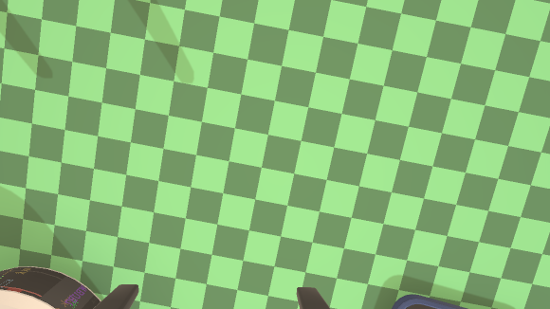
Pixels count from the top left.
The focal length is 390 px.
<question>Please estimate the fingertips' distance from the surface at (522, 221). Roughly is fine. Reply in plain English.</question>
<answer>Around 15 centimeters, I'd say.</answer>
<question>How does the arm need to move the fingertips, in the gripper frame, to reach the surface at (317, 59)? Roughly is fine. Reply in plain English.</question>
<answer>Shift 4 centimeters to the right, 8 centimeters up and 6 centimeters forward.</answer>
